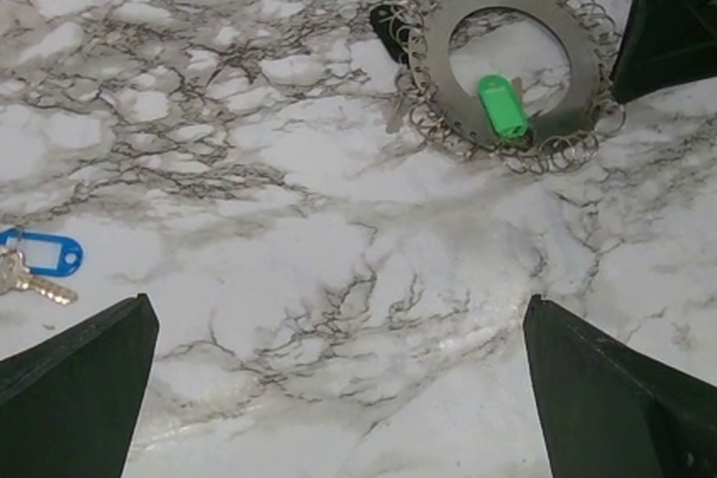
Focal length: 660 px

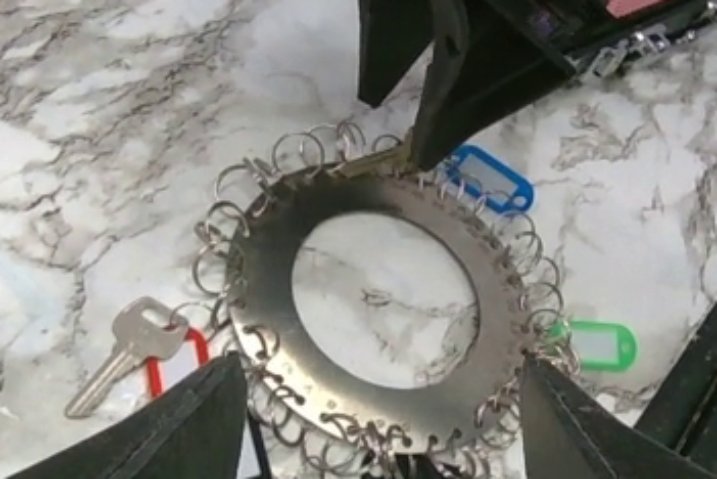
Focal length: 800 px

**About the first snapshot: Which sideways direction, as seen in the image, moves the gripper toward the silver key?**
Left

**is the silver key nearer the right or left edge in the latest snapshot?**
Left

